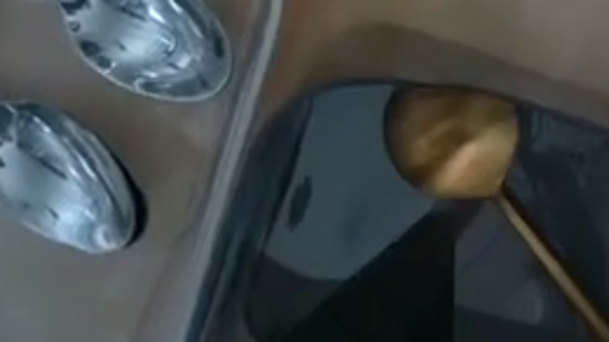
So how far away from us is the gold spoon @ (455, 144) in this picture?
around 22.6 centimeters
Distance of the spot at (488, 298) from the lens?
around 25.7 centimeters
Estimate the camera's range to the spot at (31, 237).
around 26.1 centimeters
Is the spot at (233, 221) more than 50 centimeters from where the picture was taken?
nope
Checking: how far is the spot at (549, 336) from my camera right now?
around 26.2 centimeters
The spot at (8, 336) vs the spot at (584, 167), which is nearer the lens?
the spot at (584, 167)
